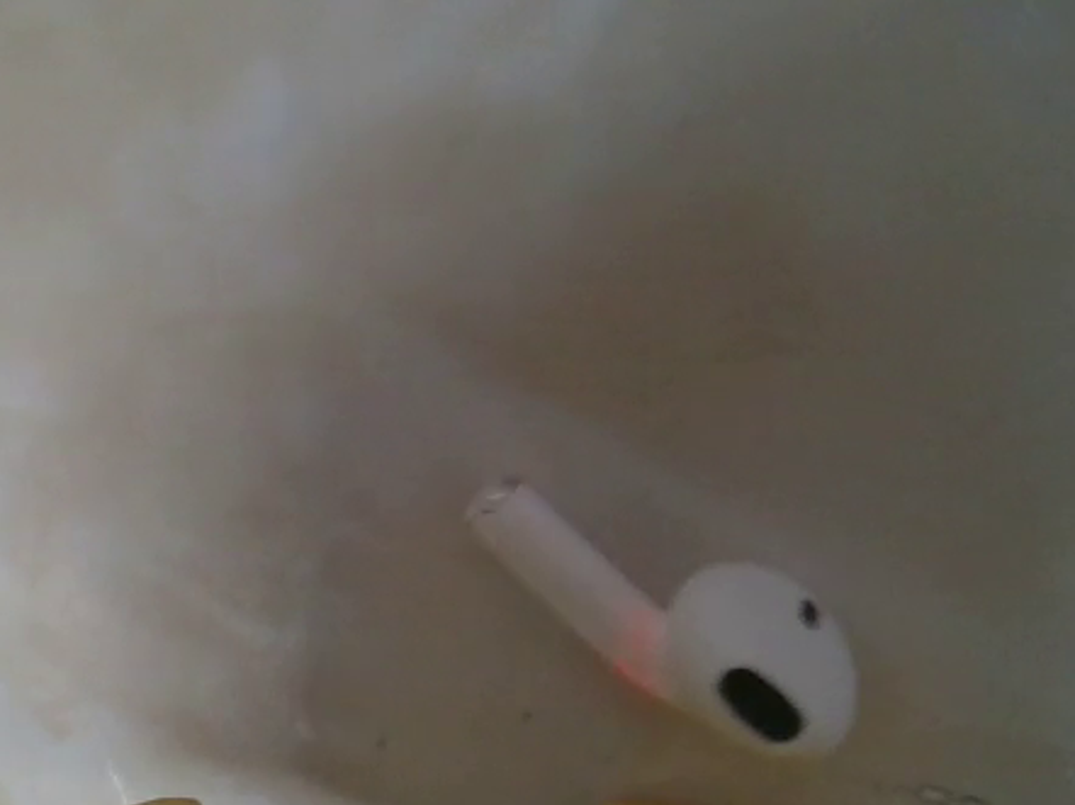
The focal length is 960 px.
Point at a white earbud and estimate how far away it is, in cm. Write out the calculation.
Location: (747, 655)
Opposite edges: (472, 502), (855, 710)
Size in the image = √((855 − 472)² + (710 − 502)²) = 436 px
Physical size ≈ 3.6 cm
Distance = focal length × physical size / size in the image = 960 × 3.6 / 436 = 7.9 cm
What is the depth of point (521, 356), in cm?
8.1
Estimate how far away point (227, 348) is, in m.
0.092
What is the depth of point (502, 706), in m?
0.091
